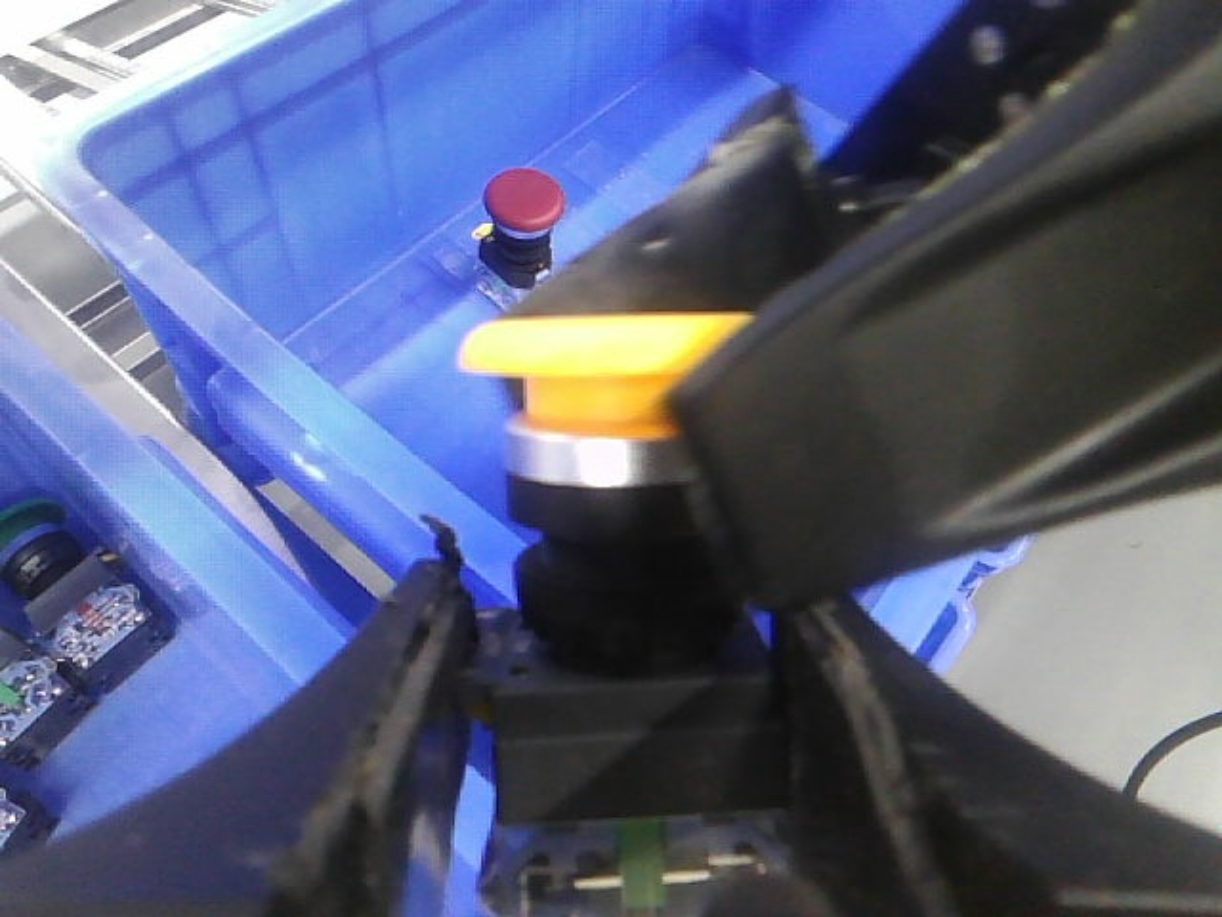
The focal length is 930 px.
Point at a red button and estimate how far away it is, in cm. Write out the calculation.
Pixel: (524, 199)
Edge pixels: (484, 200), (564, 200)
Size in the image = 564 - 484 = 80 px
True size ≈ 3.8 cm
Depth = focal length × true size / size in the image = 930 × 3.8 / 80 = 44.2 cm
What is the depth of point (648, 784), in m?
0.110
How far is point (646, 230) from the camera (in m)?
0.138
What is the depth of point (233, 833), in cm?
6.5
